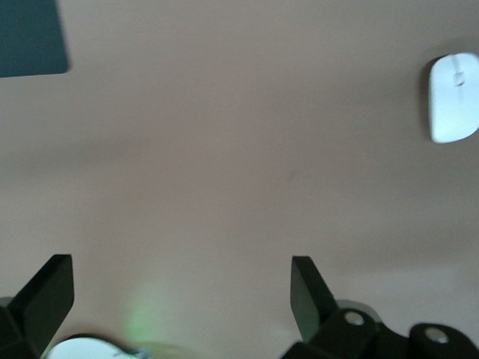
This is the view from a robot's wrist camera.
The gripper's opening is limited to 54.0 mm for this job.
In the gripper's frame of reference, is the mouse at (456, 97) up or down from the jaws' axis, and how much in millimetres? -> up 83 millimetres
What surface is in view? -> A plain, light greyish-beige tabletop
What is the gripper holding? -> Nothing
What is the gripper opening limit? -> 54.0 mm
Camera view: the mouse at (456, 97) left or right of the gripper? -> right
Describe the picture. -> Two black gripper fingers are open over a light tabletop with a white computer mouse at the right, a dark flat object in the top left corner, and a partly visible white object near a green glow at the bottom.
